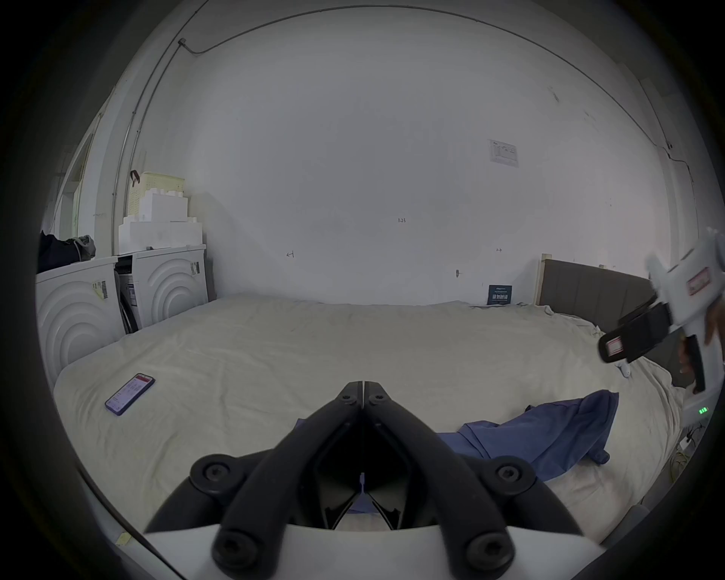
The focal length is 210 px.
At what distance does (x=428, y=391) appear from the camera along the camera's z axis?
0.43 m

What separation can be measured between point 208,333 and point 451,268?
122.0cm

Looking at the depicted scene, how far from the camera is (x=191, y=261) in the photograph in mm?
1006

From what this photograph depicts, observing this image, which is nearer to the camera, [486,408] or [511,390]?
[486,408]

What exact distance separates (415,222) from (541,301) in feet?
3.03

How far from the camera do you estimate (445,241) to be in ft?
3.70

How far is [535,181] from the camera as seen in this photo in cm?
98.0

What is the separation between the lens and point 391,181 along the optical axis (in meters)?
1.08

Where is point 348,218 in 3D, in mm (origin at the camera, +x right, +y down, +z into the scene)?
(-81, -401, 1140)

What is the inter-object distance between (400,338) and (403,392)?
0.926 feet

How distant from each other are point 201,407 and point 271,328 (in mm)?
442

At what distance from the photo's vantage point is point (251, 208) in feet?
3.82

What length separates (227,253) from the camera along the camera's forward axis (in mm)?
1237

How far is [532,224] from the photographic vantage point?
1.05 meters

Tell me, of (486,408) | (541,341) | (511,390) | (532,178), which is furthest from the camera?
(532,178)

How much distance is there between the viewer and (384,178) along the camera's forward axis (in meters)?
1.08

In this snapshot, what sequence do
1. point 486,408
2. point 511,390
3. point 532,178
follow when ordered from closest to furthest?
point 486,408, point 511,390, point 532,178

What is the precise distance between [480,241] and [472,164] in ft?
1.52

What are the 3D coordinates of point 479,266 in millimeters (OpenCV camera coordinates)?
(682, -140, 1138)

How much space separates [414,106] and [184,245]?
5.313 ft

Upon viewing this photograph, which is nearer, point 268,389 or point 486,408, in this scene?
point 486,408

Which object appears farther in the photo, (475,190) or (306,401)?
(475,190)

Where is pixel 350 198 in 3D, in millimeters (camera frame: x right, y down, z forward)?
(-70, -509, 1117)
